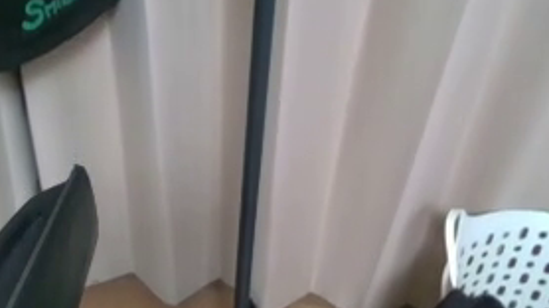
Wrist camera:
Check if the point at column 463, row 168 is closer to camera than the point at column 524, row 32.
No.
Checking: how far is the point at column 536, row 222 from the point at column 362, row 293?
That's roughly 33.4 cm.
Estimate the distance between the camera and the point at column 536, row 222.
Close to 107.4 cm.
